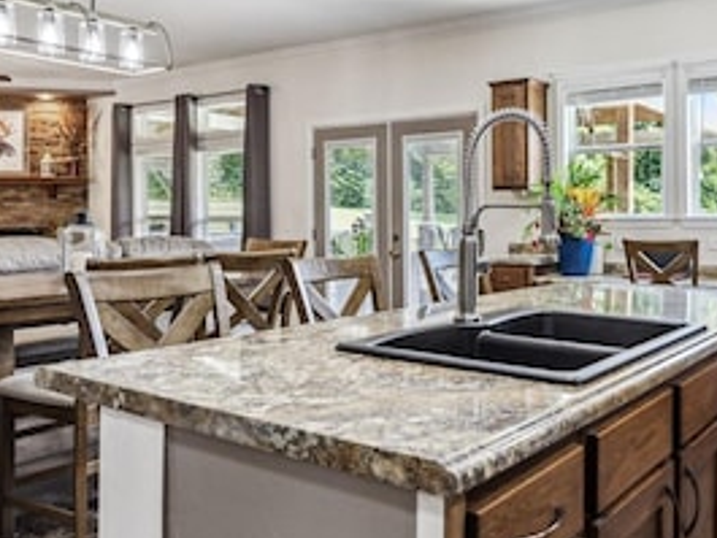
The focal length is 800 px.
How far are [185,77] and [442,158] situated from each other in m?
3.27

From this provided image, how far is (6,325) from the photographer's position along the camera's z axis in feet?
10.1

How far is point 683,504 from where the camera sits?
1.60 m

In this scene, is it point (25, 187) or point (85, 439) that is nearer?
point (85, 439)

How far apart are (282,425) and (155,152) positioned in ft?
26.5

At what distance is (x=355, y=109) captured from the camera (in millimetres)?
6775

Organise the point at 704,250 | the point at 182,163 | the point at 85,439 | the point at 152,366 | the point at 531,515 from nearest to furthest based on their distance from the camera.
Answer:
1. the point at 531,515
2. the point at 152,366
3. the point at 85,439
4. the point at 704,250
5. the point at 182,163

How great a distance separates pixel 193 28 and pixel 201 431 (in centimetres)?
577

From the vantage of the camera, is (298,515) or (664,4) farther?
(664,4)

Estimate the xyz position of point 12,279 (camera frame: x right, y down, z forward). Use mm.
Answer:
(-1549, 36, 3836)

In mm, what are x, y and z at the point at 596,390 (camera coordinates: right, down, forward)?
(384, 193, 1247)

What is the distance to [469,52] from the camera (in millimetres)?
6044

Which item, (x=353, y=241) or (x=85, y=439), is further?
(x=353, y=241)

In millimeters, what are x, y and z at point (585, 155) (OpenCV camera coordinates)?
(1633, -814, 5479)

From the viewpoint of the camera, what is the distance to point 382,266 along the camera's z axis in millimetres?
6769

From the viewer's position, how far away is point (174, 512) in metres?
1.30

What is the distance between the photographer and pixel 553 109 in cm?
556

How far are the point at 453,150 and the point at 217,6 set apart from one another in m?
2.05

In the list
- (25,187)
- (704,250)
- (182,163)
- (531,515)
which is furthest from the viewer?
(25,187)

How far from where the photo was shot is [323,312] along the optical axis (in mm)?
2905

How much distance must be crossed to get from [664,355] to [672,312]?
0.67 metres

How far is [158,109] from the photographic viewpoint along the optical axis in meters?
8.63

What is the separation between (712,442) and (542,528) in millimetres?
850
